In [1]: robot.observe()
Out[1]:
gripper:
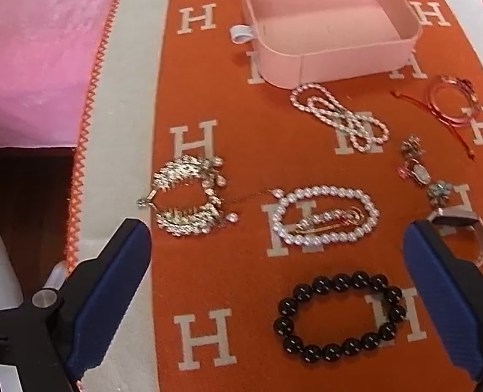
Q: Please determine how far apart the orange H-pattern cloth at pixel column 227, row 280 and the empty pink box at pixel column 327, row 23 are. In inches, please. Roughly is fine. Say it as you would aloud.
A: Twelve inches
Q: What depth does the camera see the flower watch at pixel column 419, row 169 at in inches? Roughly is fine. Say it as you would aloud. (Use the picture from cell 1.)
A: Twelve inches
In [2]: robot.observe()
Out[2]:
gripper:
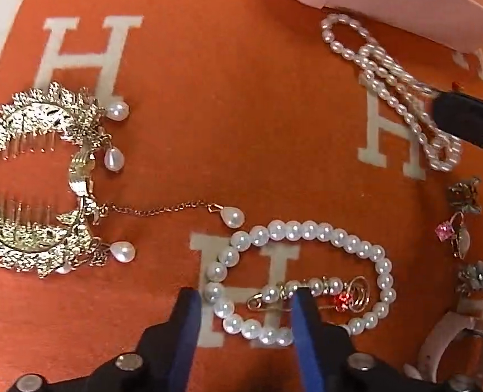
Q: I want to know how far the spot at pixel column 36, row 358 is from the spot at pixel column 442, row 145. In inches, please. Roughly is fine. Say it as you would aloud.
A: Nine inches
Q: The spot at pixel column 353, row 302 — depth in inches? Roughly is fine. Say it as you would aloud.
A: Six inches
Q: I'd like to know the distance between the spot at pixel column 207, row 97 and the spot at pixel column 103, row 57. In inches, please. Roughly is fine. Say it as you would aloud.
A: Two inches
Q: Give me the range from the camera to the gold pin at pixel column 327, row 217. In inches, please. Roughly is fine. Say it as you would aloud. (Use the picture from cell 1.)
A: Twelve inches
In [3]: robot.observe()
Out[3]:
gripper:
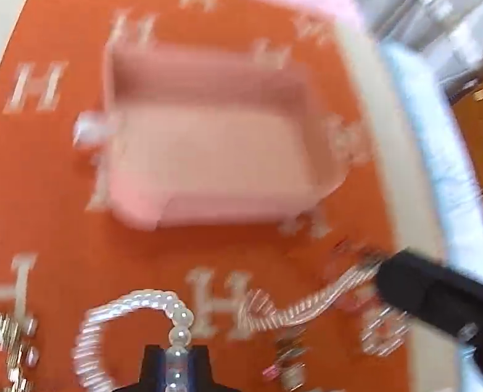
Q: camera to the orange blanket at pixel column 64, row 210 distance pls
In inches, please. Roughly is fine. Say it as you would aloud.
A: Ten inches
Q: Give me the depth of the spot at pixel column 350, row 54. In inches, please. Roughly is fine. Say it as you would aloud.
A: Nineteen inches
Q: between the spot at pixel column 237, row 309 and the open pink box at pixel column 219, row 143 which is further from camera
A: The open pink box at pixel column 219, row 143
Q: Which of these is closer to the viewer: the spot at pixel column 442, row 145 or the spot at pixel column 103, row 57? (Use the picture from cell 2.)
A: The spot at pixel column 103, row 57
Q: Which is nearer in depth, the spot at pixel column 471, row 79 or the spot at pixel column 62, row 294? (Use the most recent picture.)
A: The spot at pixel column 62, row 294
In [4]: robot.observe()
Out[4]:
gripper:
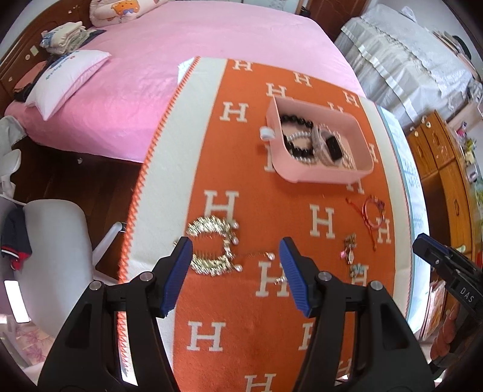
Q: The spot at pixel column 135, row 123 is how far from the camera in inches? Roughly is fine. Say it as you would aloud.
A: Nineteen inches
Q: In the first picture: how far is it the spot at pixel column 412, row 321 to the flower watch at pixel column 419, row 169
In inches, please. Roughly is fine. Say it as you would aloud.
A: Five inches
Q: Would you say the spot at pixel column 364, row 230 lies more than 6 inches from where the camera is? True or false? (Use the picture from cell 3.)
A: True
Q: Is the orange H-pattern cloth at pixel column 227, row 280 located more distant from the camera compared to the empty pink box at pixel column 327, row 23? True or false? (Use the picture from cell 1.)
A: False
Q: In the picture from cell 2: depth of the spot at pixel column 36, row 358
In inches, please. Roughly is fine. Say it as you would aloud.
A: Five inches
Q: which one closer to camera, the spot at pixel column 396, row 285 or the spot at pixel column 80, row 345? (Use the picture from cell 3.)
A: The spot at pixel column 396, row 285
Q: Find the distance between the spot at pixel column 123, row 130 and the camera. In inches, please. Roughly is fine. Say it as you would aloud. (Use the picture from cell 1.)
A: Fourteen inches
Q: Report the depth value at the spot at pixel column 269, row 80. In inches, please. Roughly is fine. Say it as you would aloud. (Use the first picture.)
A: Fourteen inches
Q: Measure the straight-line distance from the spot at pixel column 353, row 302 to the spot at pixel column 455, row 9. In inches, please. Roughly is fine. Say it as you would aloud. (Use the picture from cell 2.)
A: Six inches
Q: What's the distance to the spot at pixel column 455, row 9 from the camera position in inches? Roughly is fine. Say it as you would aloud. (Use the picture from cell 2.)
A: Five inches
